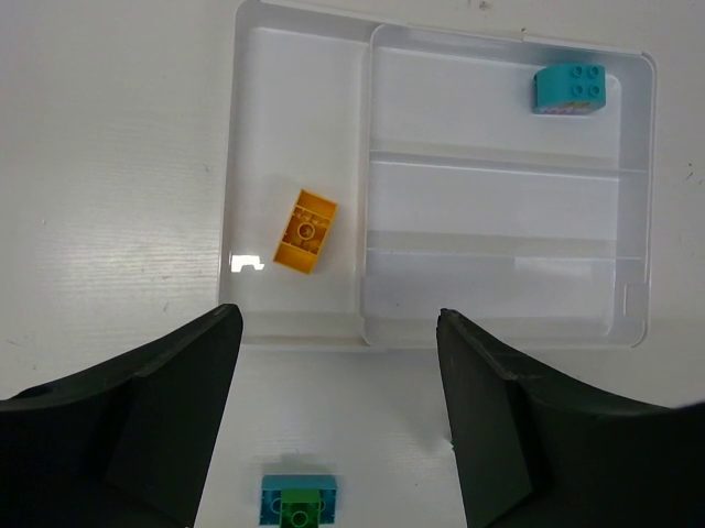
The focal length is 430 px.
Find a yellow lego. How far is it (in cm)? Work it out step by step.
Pixel: (304, 235)
Opposite edges: (292, 267), (320, 196)
Size in pixels = √((320 − 292)² + (267 − 196)²) = 76 px
Real size ≈ 6.2 cm
Depth = focal length × real size ÷ size in pixels = 430 × 6.2 ÷ 76 = 35.1 cm
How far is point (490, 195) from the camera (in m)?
0.401
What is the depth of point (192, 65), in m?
0.355
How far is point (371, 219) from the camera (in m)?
0.383
